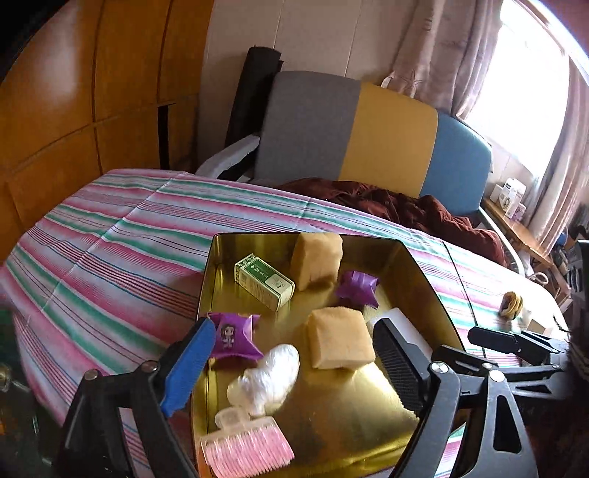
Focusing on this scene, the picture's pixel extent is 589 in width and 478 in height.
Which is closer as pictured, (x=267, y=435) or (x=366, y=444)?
(x=267, y=435)

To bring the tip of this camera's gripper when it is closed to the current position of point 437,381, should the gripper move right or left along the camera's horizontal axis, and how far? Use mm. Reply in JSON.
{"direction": "right", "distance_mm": 54}

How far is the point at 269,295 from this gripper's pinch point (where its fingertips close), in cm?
12.4

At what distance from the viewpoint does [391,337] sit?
3.64 inches

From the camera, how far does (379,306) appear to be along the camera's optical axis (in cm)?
29.0

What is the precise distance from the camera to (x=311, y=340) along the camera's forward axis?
0.22 metres

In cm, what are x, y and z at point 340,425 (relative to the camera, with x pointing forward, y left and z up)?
(17.0, -4.6, -16.3)

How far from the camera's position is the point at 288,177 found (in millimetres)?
965

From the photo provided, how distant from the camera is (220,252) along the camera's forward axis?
0.946ft

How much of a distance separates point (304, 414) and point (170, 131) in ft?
4.00

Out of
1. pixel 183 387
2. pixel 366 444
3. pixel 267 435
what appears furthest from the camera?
pixel 366 444

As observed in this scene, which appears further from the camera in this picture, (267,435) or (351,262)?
(351,262)

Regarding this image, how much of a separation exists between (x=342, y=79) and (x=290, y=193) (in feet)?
2.31

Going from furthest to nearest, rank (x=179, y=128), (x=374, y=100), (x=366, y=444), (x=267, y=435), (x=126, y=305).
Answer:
(x=179, y=128), (x=374, y=100), (x=126, y=305), (x=366, y=444), (x=267, y=435)

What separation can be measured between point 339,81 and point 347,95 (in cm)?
8.2

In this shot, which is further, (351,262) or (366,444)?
(351,262)

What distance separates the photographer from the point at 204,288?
0.21m

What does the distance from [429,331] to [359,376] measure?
0.12m

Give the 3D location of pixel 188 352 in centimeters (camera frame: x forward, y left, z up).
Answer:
(8.3, 4.5, -4.1)

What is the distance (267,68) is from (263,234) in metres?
1.01

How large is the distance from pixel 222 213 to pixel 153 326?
246 millimetres

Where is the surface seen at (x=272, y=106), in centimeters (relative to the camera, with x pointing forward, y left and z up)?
(82.3, 8.9, 65.8)

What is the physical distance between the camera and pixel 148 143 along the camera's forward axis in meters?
0.78

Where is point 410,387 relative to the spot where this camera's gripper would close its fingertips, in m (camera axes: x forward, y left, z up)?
(-0.061, -0.046, -0.016)

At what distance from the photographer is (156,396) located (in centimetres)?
5.8

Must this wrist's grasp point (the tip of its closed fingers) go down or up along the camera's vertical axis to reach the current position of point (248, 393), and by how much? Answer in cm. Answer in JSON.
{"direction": "down", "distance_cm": 7.3}

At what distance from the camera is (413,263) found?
0.29 meters
